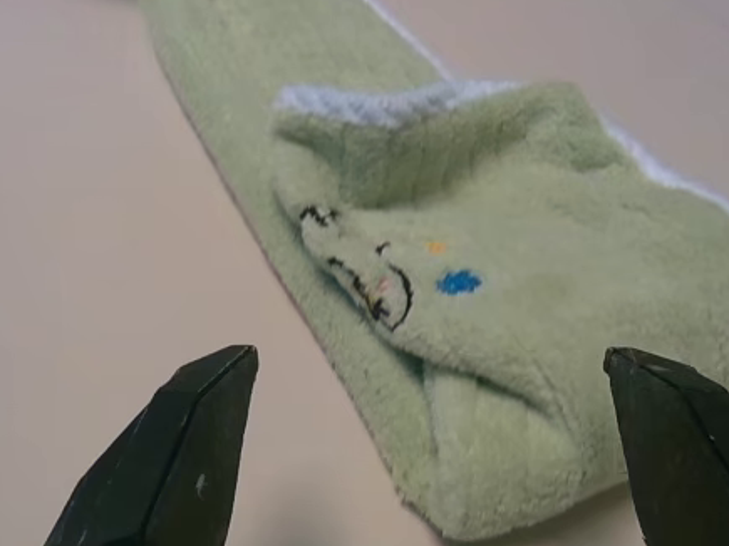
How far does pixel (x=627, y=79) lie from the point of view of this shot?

Estimated at 371 mm.

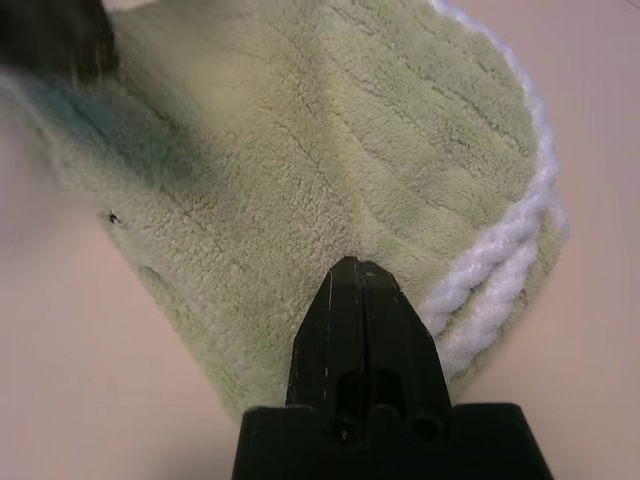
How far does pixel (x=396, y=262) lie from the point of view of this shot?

Estimated at 131 mm.

